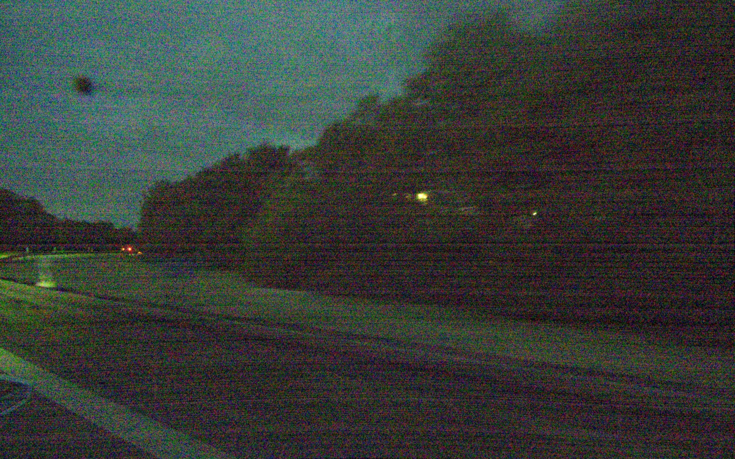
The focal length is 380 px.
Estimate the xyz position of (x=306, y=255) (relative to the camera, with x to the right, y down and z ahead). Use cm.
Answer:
(-352, 103, 2158)

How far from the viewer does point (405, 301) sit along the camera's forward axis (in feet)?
53.1

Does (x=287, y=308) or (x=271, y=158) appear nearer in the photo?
(x=287, y=308)

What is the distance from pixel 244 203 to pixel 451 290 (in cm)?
2837

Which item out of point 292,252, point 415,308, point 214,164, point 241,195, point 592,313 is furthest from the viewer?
point 214,164

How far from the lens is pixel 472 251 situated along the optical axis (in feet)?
50.9

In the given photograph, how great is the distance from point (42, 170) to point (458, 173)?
13384mm

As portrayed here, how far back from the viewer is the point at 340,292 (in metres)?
19.1

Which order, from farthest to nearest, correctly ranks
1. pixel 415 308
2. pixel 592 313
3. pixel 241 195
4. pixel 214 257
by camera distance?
pixel 214 257 → pixel 241 195 → pixel 415 308 → pixel 592 313

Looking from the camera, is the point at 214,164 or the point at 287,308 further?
the point at 214,164

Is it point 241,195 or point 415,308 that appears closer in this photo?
point 415,308

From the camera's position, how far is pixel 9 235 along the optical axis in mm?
54339

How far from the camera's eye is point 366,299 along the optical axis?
16180mm

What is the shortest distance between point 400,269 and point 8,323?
12.8 meters

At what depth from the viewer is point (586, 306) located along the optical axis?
1072cm

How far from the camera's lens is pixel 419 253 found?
52.3 ft

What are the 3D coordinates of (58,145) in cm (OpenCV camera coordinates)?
(-572, -162, 694)

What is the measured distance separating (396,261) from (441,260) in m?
2.32

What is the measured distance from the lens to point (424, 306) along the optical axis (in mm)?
15079

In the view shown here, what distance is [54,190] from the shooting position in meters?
6.94

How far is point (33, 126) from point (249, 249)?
22.9 meters

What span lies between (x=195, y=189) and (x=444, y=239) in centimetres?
4274

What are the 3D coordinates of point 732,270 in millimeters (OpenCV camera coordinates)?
(9212, 831, 9496)
